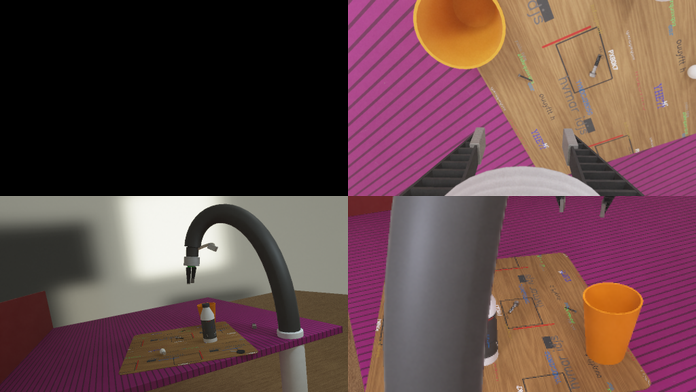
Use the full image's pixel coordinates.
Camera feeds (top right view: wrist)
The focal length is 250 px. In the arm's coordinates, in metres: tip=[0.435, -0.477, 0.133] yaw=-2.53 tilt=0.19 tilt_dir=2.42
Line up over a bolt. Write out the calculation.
Bolt: pixel (525, 77)
Where the gripper would land: (518, 37)
Error right in the image: about 0.011 m
Error up in the image: about -0.065 m
Image right, in the arm's axes = (cos(yaw), sin(yaw)) = (cos(-2.53), sin(-2.53)) = (-0.819, -0.574)
Image up, in the arm's axes = (-sin(yaw), cos(yaw)) = (0.574, -0.819)
Move = error right * image right + error up * image up = 0.011 * (-0.819, -0.574) + (-0.065) * (0.574, -0.819) = (-0.046, 0.047) m
Goal = tip + move = (0.435, -0.477) + (-0.046, 0.047) = (0.389, -0.430) m
Length of the move = sqrt((-0.046)^2 + 0.047^2) = 0.066 m
Lined up to begin with (within 0.02 m)? 0.066 >= 0.02, so no
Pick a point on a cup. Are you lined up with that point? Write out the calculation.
Cup: pixel (459, 31)
Where the gripper would land: (518, 37)
Error right in the image: about -0.078 m
Error up in the image: about 0.019 m
Image right, in the arm's axes = (cos(yaw), sin(yaw)) = (cos(-2.53), sin(-2.53)) = (-0.819, -0.574)
Image up, in the arm's axes = (-sin(yaw), cos(yaw)) = (0.574, -0.819)
Move = error right * image right + error up * image up = -0.078 * (-0.819, -0.574) + 0.019 * (0.574, -0.819) = (0.075, 0.029) m
Goal = tip + move = (0.435, -0.477) + (0.075, 0.029) = (0.510, -0.448) m
Length of the move = sqrt(0.075^2 + 0.029^2) = 0.080 m
Lined up (within 0.02 m)? 0.080 >= 0.02, so no
